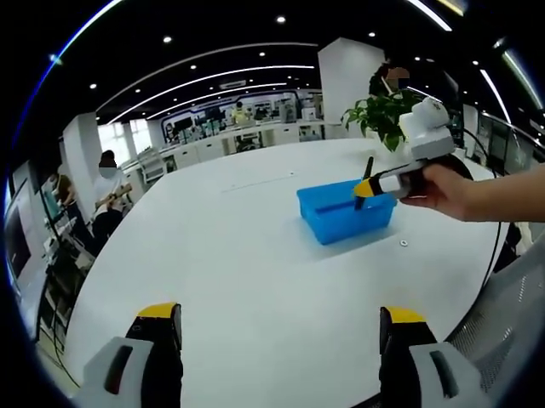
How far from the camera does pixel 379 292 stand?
0.654ft

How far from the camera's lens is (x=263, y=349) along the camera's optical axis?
0.526ft

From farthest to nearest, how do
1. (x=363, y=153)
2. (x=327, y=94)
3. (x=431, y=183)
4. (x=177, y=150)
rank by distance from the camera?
(x=327, y=94) → (x=177, y=150) → (x=363, y=153) → (x=431, y=183)

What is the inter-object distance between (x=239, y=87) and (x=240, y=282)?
5471 millimetres

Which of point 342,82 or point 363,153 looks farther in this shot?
point 342,82

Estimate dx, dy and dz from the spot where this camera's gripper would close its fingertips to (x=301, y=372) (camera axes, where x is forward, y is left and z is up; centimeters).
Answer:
(1.8, -1.6, -10.0)

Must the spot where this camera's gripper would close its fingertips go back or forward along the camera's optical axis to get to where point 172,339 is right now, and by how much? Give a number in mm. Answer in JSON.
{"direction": "back", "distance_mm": 55}

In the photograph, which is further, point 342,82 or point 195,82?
point 195,82

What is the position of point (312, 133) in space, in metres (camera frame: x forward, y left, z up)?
(3.507, -0.660, 1.825)

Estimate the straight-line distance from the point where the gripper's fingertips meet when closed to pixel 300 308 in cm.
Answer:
10.4

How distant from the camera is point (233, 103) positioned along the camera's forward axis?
430.4cm

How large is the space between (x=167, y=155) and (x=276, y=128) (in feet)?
5.556

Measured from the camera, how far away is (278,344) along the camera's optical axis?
165 mm

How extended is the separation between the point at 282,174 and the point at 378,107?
0.472 m

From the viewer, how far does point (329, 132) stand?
10.092ft

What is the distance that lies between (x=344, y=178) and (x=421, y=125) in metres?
0.375

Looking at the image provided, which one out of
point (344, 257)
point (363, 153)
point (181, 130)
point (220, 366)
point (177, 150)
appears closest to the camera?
point (220, 366)

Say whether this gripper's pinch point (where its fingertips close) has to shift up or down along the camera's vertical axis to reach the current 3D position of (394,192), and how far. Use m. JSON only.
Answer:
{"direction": "up", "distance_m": 0.094}

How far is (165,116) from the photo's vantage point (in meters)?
4.052

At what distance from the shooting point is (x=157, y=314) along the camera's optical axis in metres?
0.070

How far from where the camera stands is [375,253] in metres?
0.258

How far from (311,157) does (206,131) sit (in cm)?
478.2

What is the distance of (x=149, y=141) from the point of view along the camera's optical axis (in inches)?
160.20

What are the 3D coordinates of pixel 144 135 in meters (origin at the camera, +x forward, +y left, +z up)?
(3.844, 4.223, 2.557)

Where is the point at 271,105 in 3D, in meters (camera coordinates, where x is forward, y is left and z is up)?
(4.605, 0.328, 3.391)

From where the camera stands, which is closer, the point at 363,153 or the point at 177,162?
the point at 363,153

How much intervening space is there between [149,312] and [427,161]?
29.5cm
